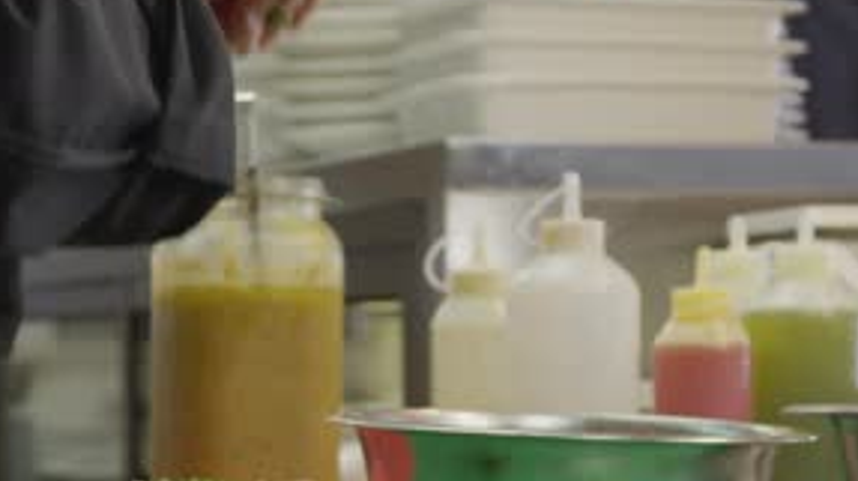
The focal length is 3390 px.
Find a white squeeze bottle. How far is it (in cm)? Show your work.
Position in the image: (575, 321)
Edges: (566, 174), (581, 413)
Span in the image = sqrt((581 - 566)^2 + (413 - 174)^2) = 239 px
Actual span: about 15.0 cm
Distance = focal length * actual span / span in the image = 3390 * 15.0 / 239 = 212.8 cm
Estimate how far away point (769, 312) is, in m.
2.168
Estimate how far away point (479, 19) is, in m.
2.597
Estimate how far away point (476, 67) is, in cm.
260.3
